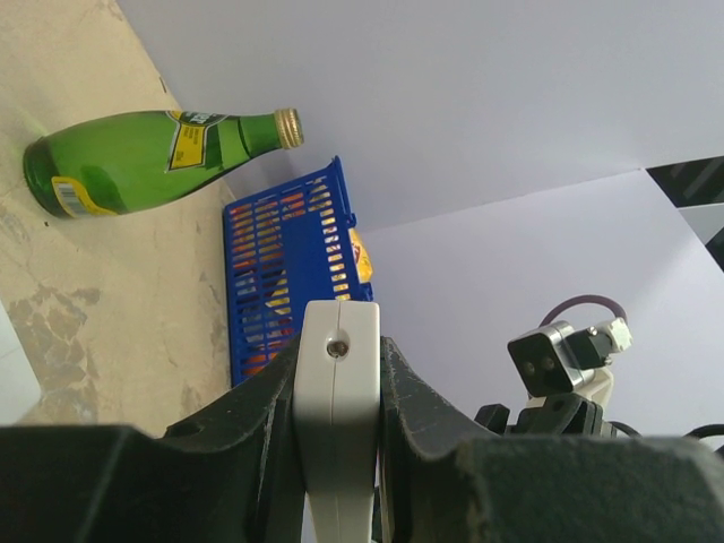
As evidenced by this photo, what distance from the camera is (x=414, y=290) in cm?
93.8

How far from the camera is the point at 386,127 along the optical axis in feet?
2.45

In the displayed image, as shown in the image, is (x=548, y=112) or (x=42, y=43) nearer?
(x=42, y=43)

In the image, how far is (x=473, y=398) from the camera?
0.82m

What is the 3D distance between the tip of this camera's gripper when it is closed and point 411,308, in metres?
0.78

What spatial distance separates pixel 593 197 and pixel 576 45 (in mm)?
416

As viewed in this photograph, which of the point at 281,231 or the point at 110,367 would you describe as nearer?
the point at 110,367

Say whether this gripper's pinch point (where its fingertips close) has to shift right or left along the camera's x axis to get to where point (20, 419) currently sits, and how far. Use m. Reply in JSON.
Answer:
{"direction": "left", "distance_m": 0.191}

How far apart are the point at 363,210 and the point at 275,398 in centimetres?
87.5

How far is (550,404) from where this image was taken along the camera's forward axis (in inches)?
9.55

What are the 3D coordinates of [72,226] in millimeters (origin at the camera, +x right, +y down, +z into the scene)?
(-226, -37, 333)

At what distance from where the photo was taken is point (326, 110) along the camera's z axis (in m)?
0.69

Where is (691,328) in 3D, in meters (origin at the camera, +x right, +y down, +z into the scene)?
(0.618, 0.103, 0.835)

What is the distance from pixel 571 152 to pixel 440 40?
440 millimetres

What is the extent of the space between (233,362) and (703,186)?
8.710ft

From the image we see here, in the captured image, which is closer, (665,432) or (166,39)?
(166,39)

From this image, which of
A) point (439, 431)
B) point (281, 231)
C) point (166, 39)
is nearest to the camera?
point (439, 431)

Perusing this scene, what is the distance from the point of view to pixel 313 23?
1.853 feet

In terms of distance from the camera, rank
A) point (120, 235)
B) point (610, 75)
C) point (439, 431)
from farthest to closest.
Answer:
point (610, 75), point (120, 235), point (439, 431)

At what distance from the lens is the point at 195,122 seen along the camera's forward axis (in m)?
0.30

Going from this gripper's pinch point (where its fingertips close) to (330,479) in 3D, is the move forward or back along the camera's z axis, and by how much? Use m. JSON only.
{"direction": "back", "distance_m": 0.033}

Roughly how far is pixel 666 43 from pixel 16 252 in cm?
90.2

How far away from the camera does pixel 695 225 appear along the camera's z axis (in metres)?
1.12

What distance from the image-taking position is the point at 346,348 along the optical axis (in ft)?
0.36

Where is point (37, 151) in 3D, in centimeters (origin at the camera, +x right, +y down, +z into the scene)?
(-22.5, -8.4, 29.6)

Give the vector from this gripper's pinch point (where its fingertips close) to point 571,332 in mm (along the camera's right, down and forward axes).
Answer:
(135, 11, 126)

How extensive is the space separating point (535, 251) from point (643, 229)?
0.24 metres
